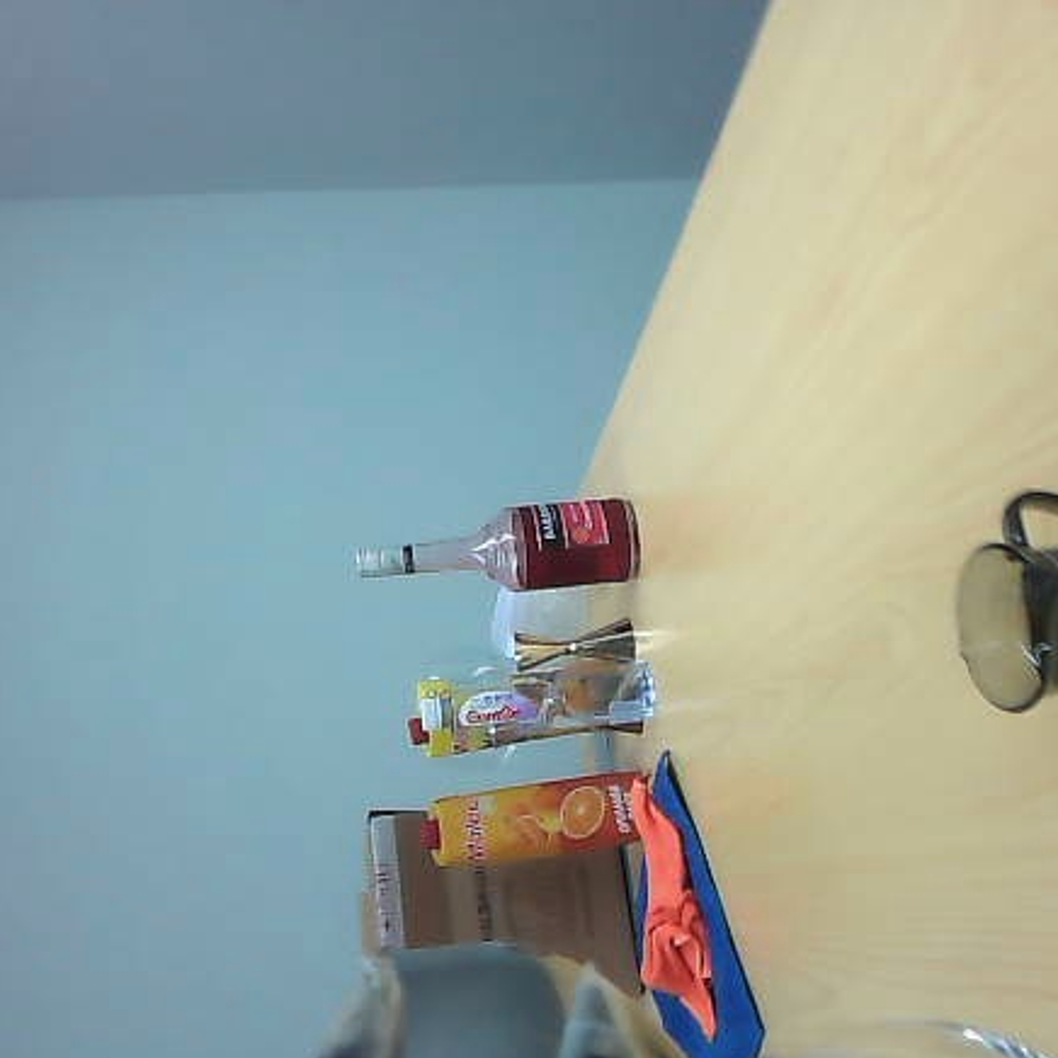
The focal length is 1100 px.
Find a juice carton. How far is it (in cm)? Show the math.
Location: (530, 821)
Edge pixels: (531, 783), (542, 858)
Apparent size = sqrt((542 - 531)^2 + (858 - 783)^2) = 76 px
Real size ≈ 8.1 cm
Distance = focal length * real size / apparent size = 1100 * 8.1 / 76 = 117.2 cm
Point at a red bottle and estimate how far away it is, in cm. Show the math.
Location: (530, 544)
Edge pixels: (357, 565), (637, 537)
Apparent size = sqrt((637 - 357)^2 + (565 - 537)^2) = 281 px
Real size ≈ 28.9 cm
Distance = focal length * real size / apparent size = 1100 * 28.9 / 281 = 113.1 cm
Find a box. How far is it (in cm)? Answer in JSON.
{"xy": [505, 901], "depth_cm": 132.4}
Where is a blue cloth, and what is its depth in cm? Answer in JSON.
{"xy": [714, 901], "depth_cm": 100.1}
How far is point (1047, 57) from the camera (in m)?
0.423
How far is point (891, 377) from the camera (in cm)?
57.3
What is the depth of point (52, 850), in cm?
211.8
